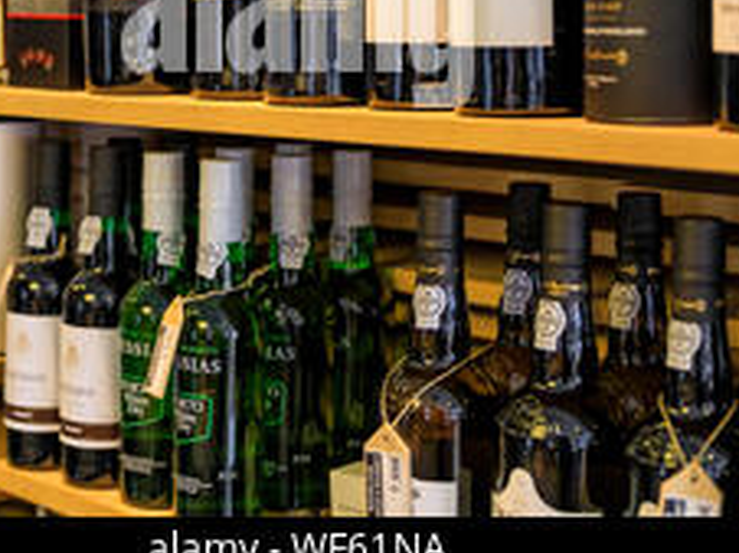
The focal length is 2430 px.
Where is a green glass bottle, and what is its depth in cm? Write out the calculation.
Location: (292, 348)
Edges: (292, 152), (292, 512)
Size in pixels = 512 - 152 = 360 px
True size ≈ 27.0 cm
Depth = focal length * true size / size in pixels = 2430 * 27.0 / 360 = 182.2 cm
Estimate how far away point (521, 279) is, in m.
1.68
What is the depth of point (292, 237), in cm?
184.0
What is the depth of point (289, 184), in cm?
183.8
